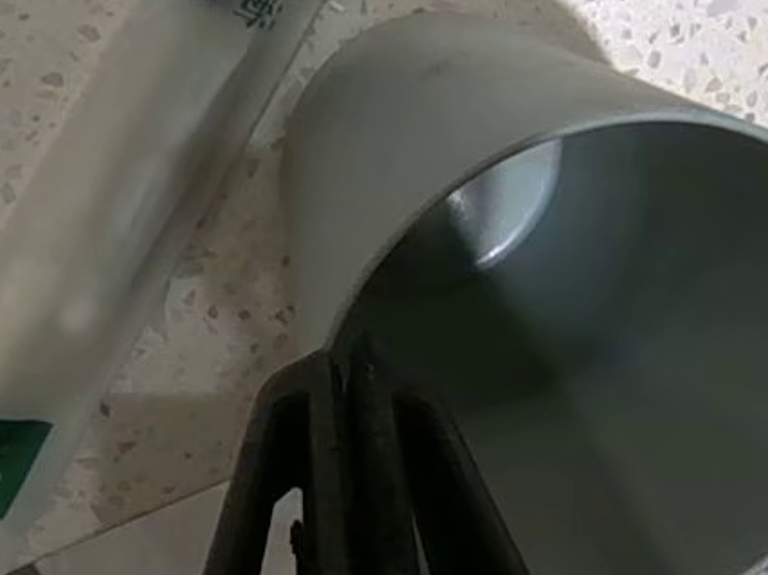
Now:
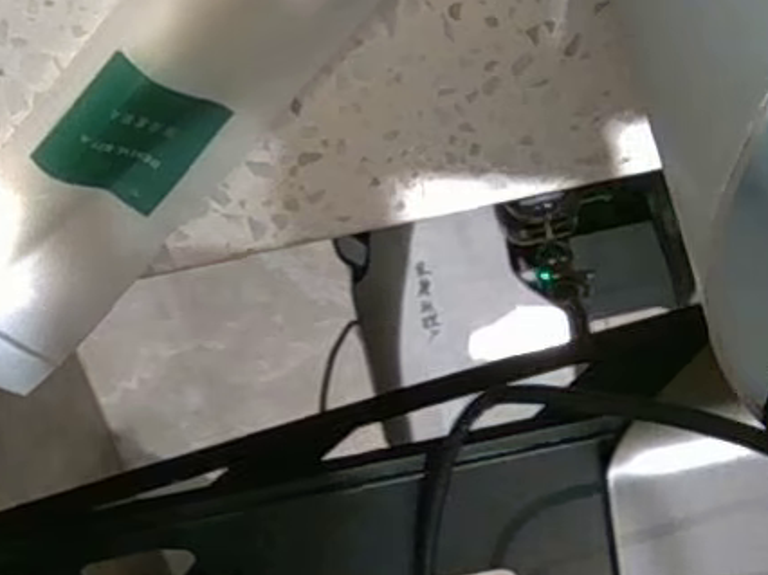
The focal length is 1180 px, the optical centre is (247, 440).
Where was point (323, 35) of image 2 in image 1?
[108, 352]
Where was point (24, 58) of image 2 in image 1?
out of view
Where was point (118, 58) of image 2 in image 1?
out of view
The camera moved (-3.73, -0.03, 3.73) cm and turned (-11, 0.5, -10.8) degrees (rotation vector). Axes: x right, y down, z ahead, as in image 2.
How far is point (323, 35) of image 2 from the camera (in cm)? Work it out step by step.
Same point in image 1: (108, 352)
Lens distortion: small
With the camera's turn undone = (108, 352) rotated by (11, -0.5, 10.8) degrees = (134, 92)
Shift in x = 134 − 323 = -189 px
Pixels from centre = 134 − 247 = -113 px
Depth = (focal length × move right − pixels from centre × move ahead) / shift = (1180 × (-3.73) − (-113) × 3.73) / (-189) = (-4401.4 − (-421.49)) / (-189) = -3979.91 / (-189) = 21.1 cm
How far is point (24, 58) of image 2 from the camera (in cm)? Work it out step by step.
Same point in image 1: out of view, so can't triangulate
Depth ≈ 22.0 cm
